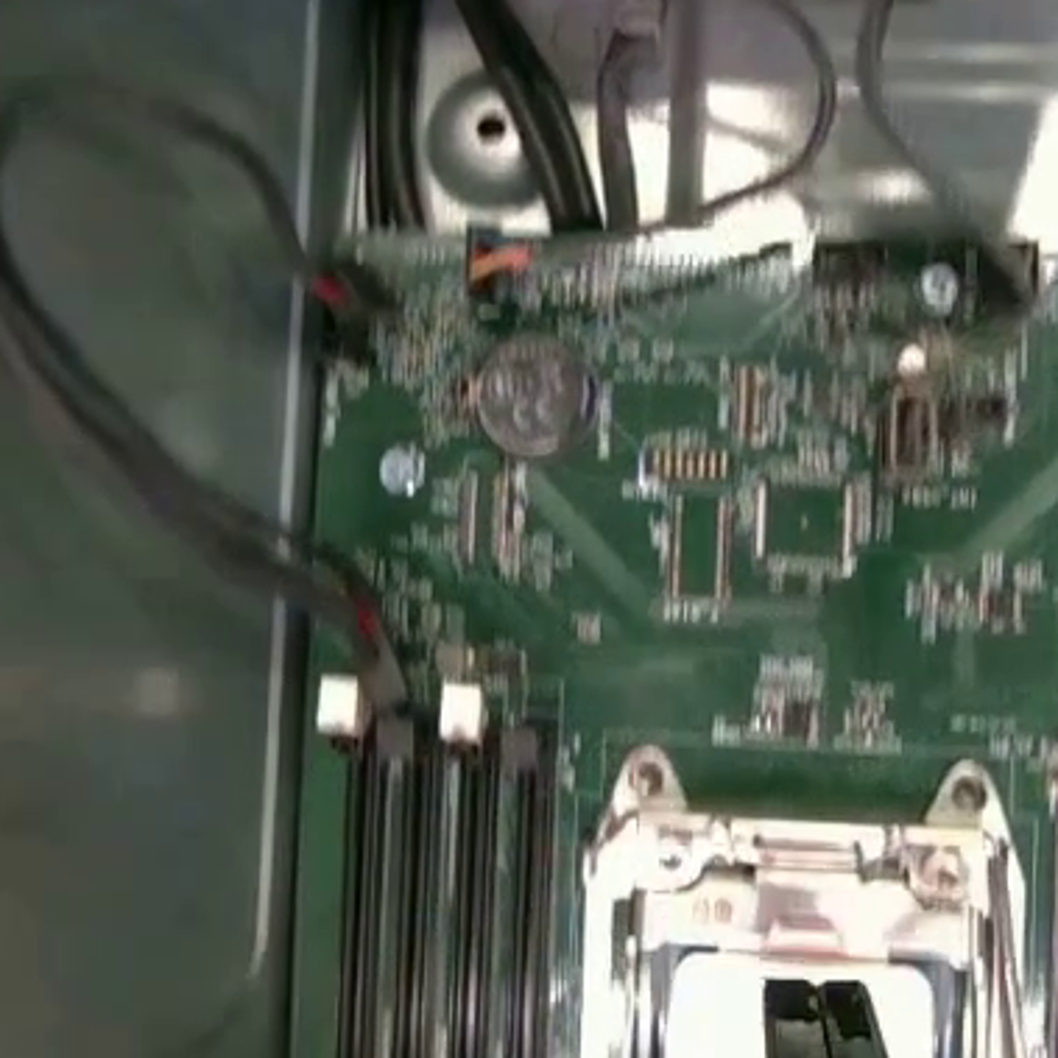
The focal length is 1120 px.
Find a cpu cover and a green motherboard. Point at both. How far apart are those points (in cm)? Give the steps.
Cpu cover: pixel (794, 894), depth ~ 18.5 cm
Green motherboard: pixel (894, 545), depth ~ 19.3 cm
Difference in the image plane ~ 6.1 cm
Depth difference = 19.3 - 18.5 = 0.8 cm
Straight-line distance = sqrt(difference in the image plane**2 + depth difference**2) = sqrt(6.1**2 + 0.8**2) = 6.2 cm
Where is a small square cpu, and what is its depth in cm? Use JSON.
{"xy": [713, 1048], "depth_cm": 18.4}
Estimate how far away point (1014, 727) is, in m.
0.190
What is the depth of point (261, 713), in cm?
18.9
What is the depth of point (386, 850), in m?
0.194
